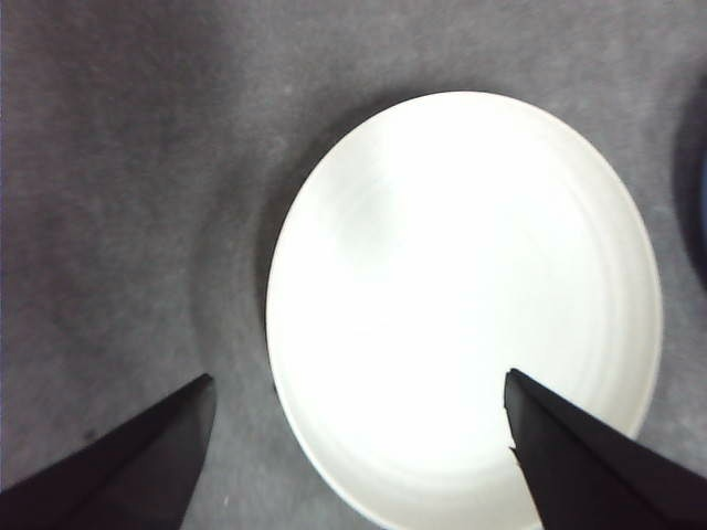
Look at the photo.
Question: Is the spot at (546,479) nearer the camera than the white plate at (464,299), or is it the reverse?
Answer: spot at (546,479)

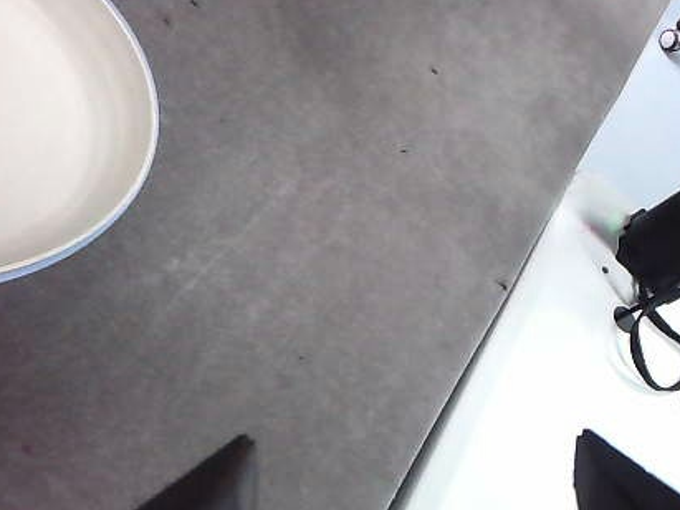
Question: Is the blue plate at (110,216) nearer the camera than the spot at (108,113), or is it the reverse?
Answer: blue plate at (110,216)

